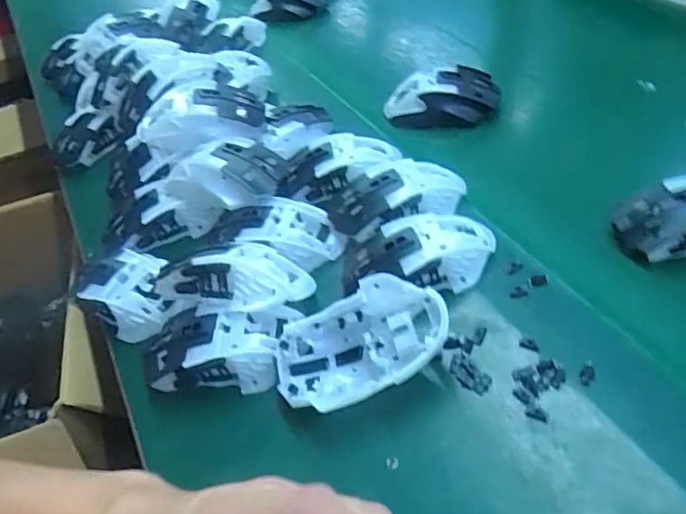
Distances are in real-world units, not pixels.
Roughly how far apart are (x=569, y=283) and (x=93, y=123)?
528mm

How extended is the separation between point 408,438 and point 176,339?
174mm

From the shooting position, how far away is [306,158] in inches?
19.85

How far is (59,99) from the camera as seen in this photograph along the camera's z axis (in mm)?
787

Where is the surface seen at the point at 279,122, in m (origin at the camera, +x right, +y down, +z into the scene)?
(-0.060, -0.130, 0.551)

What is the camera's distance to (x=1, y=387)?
0.787m

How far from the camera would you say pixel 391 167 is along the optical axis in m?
0.456

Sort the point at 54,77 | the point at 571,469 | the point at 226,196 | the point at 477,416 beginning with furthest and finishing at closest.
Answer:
the point at 54,77, the point at 226,196, the point at 477,416, the point at 571,469

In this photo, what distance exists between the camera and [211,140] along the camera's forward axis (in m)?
0.524

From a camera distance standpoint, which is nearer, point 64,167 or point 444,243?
point 444,243

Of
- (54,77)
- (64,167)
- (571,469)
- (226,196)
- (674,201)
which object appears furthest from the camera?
(54,77)

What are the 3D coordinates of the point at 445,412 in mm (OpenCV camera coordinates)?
(65, 97, 348)

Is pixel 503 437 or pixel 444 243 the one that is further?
pixel 444 243

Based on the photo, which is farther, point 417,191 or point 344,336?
point 417,191

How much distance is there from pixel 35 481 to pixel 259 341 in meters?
0.145

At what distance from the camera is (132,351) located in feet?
1.471

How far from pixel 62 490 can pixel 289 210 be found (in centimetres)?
25.3

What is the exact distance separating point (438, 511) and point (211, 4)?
0.720 metres

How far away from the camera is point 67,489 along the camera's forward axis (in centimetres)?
28.2

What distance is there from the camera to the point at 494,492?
0.308 meters

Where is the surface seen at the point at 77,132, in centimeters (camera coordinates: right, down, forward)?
(-29.1, -13.7, 64.7)

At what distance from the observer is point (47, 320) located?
819 mm

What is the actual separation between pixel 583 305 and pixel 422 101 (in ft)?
0.899
